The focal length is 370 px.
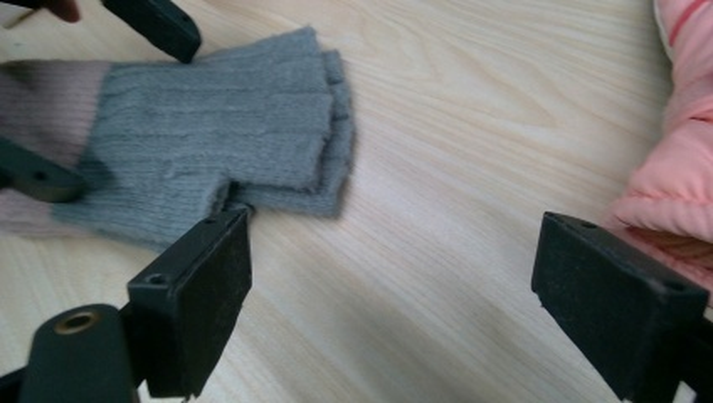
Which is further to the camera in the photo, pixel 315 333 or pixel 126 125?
pixel 126 125

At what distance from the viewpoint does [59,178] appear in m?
0.124

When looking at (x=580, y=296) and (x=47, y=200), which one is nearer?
(x=580, y=296)

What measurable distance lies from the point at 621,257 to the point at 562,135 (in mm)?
101

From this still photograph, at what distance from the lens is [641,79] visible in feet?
0.525

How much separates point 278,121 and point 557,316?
0.409 feet

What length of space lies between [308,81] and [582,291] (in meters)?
0.137

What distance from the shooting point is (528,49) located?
0.587ft

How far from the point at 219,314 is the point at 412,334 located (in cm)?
7.0

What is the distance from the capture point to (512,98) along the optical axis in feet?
0.543

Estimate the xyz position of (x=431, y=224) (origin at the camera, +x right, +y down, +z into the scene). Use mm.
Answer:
(29, 9, 142)

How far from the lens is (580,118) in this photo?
0.155m

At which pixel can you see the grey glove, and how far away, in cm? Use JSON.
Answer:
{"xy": [227, 118], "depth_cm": 16.1}

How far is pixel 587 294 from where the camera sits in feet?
0.243

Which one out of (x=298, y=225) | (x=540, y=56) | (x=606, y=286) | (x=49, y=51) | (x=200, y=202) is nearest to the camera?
(x=606, y=286)

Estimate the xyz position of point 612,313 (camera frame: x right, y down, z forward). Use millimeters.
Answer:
(48, 21, 67)

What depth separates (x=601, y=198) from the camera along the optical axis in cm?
13.6

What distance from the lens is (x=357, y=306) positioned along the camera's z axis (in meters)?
0.130
